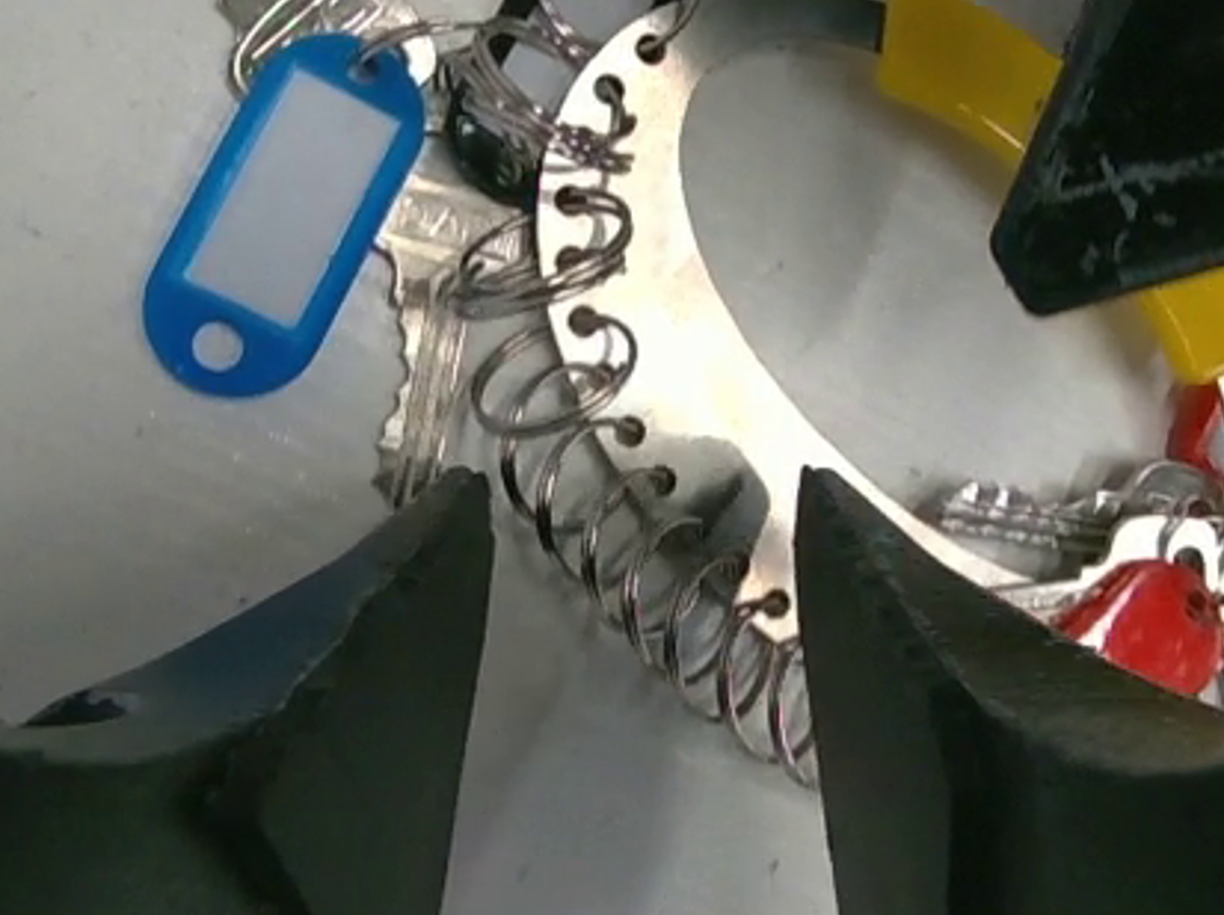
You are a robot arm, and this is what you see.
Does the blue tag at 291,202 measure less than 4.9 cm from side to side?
Yep.
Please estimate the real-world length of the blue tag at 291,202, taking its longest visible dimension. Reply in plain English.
Lengthwise, the blue tag at 291,202 comes in at around 4.5 cm.
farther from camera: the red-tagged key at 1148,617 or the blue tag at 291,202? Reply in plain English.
Out of the red-tagged key at 1148,617 and the blue tag at 291,202, the one further from the camera is the red-tagged key.
